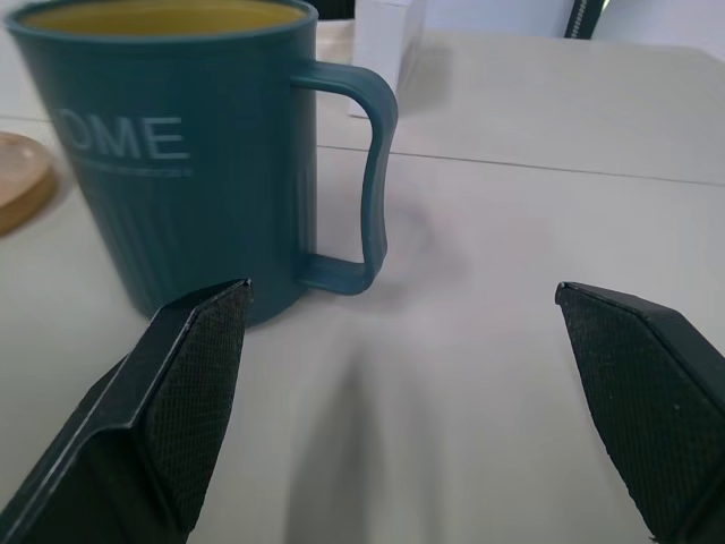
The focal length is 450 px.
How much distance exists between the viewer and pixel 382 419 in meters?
0.14

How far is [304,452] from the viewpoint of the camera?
0.13 meters

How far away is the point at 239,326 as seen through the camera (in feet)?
0.30

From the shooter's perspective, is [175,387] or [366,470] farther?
[366,470]

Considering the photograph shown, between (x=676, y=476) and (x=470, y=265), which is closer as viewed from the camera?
(x=676, y=476)

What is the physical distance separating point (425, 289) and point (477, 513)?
87 millimetres

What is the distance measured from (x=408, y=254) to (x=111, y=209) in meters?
0.12

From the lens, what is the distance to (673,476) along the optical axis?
0.06m

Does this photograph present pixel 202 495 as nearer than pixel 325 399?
Yes

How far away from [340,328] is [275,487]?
0.06 metres

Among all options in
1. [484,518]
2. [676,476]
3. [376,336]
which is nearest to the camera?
[676,476]

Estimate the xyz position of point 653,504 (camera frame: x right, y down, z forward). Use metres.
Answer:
(0.045, 0.035, 0.067)

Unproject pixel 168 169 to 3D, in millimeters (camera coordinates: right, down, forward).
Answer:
(-49, -26, 115)

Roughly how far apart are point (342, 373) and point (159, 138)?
90mm

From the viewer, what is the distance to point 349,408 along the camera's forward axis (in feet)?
0.46

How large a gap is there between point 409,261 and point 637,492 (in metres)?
0.13

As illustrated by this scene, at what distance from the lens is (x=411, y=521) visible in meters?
0.11

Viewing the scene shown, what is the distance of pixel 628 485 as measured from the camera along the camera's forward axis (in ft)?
0.24

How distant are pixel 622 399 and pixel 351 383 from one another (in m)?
0.09

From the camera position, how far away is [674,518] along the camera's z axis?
0.205ft

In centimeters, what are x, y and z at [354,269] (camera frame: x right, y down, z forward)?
(-0.1, -0.1, 16.4)

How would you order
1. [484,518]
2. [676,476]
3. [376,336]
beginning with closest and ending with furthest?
1. [676,476]
2. [484,518]
3. [376,336]

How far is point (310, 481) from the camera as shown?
12.1 cm
